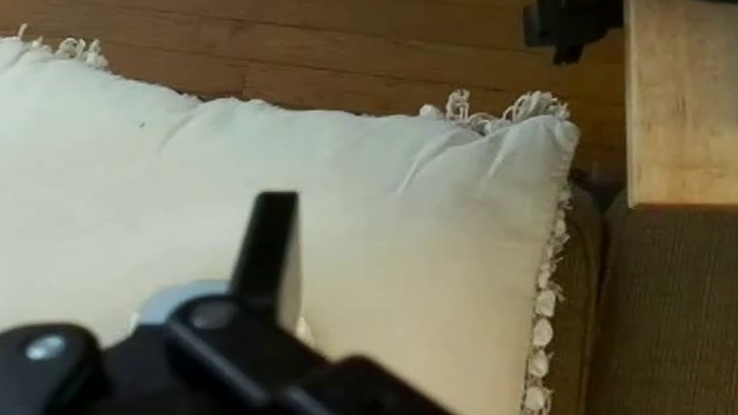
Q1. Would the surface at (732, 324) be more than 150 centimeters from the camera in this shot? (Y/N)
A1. N

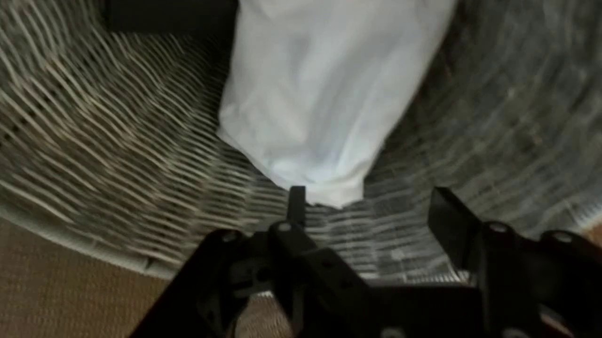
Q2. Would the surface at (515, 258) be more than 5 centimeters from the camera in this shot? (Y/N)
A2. Y

